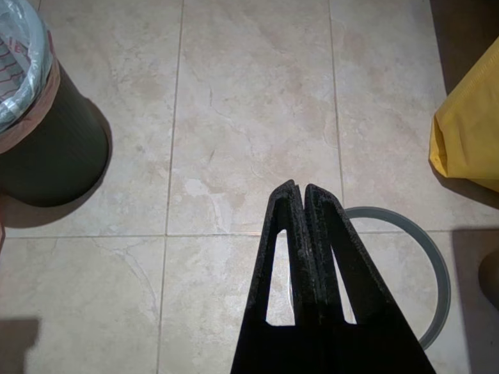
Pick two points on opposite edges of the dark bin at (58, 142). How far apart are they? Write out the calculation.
True size: about 18.3 cm
Endpoints: (2, 192), (93, 112)
Size in the image = sqrt((93 - 2)^2 + (192 - 112)^2) = 121 px
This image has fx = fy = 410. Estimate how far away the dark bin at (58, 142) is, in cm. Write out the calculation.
Distance = focal length * true size / size in the image = 410 * 18.3 / 121 = 62.0 cm
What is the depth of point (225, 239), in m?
0.700
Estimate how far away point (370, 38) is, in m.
0.809
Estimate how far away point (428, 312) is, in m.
0.657
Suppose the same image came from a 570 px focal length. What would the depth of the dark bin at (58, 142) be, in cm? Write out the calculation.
Distance = focal length * true size / size in the image = 570 * 18.3 / 121 = 86.2 cm
